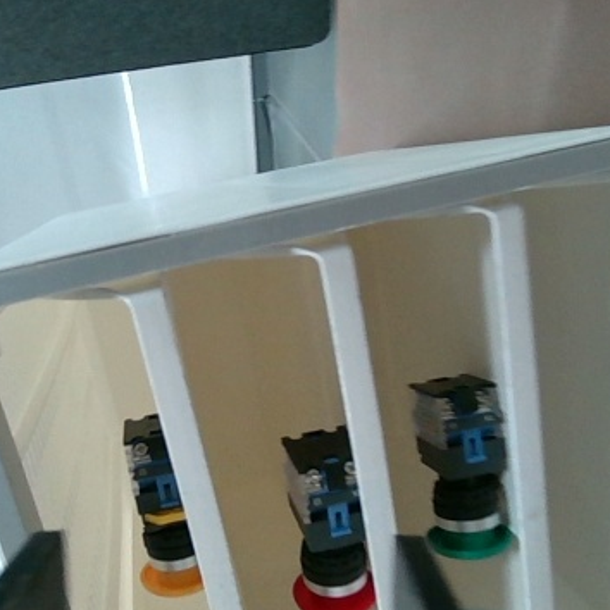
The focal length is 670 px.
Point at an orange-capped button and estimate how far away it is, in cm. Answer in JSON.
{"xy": [166, 531], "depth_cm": 29.3}
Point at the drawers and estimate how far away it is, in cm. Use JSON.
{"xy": [186, 424], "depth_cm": 23.3}
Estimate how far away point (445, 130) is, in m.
0.470
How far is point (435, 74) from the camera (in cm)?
46.9
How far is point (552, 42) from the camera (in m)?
0.342
